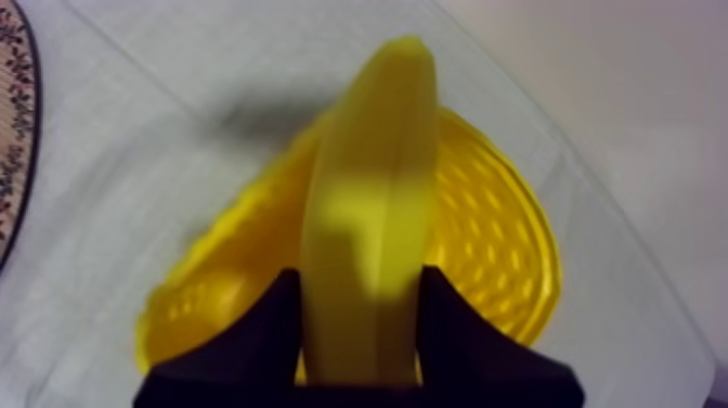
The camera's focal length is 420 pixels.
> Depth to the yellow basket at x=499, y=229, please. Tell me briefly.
The camera is 23.1 cm from the yellow basket at x=499, y=229.
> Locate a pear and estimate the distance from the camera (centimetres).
I can't see the pear here.
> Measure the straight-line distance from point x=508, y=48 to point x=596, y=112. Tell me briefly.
About 9.1 cm.
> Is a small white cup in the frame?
no
